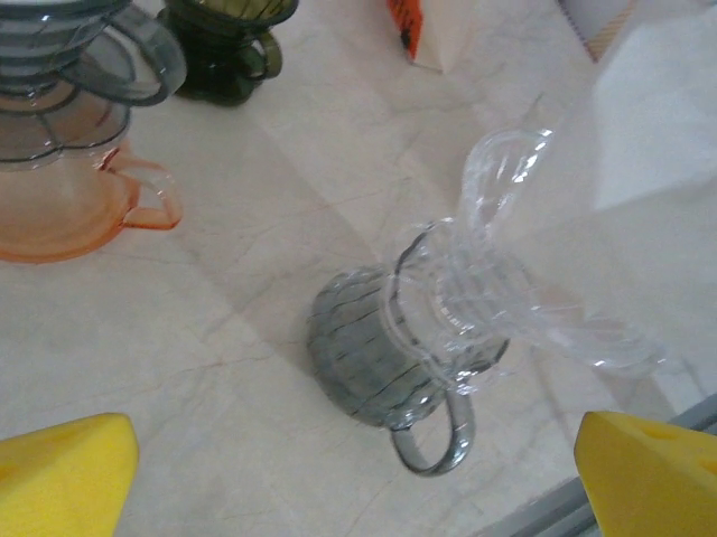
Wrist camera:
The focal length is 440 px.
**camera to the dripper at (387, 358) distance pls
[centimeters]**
approx. 23.3 centimeters

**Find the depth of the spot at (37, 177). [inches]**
approx. 9.1 inches

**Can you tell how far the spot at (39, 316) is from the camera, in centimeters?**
approx. 23.3 centimeters

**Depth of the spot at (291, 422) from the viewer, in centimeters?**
approx. 26.7 centimeters

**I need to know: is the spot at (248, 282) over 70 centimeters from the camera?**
no

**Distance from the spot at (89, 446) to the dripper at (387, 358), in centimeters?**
approx. 17.0 centimeters

